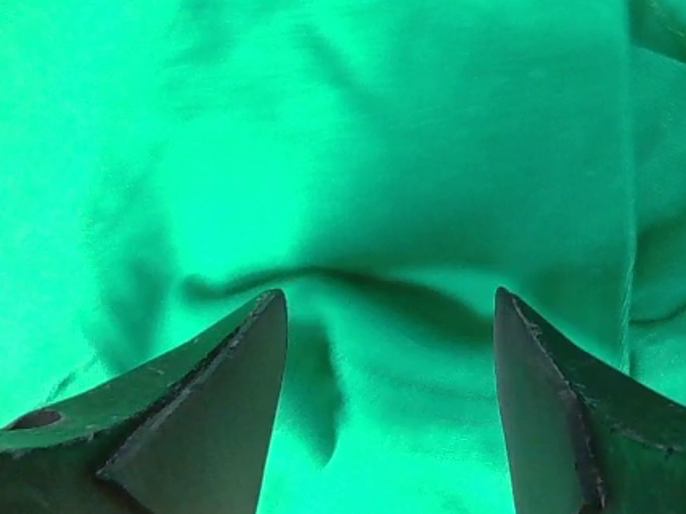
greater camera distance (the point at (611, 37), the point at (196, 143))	The point at (196, 143)
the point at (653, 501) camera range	49 mm
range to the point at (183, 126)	160 mm
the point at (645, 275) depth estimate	138 mm
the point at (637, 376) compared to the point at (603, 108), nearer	The point at (603, 108)
